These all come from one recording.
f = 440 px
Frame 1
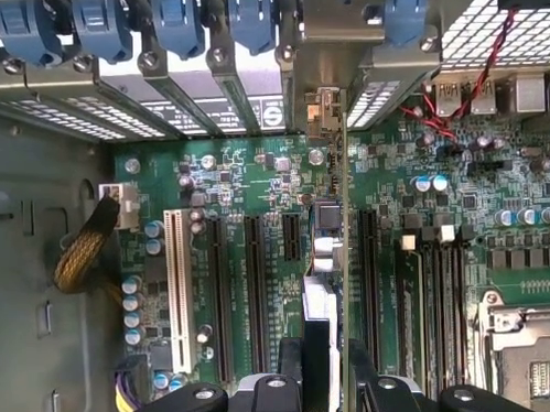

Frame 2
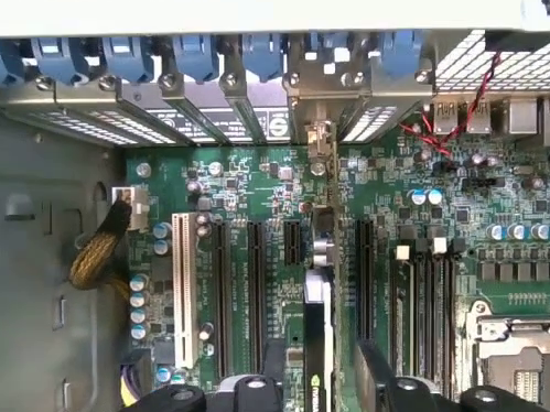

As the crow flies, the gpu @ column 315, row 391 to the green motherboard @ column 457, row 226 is 12.7 centimeters.
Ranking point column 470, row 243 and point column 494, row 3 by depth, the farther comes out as point column 470, row 243.
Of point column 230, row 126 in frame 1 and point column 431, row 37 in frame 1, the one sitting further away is point column 230, row 126 in frame 1.
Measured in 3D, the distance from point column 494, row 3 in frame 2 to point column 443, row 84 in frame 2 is 10.8 centimeters.
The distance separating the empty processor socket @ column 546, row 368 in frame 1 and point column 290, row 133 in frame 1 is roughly 19.1 centimeters.
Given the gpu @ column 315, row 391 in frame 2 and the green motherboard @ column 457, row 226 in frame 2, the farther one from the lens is the green motherboard.
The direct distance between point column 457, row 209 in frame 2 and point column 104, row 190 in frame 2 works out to 19.9 centimeters.
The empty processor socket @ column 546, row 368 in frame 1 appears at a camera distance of 23.0 centimeters.
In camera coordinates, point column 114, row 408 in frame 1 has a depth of 23.7 centimeters.
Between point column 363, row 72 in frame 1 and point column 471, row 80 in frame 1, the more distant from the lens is point column 471, row 80 in frame 1.
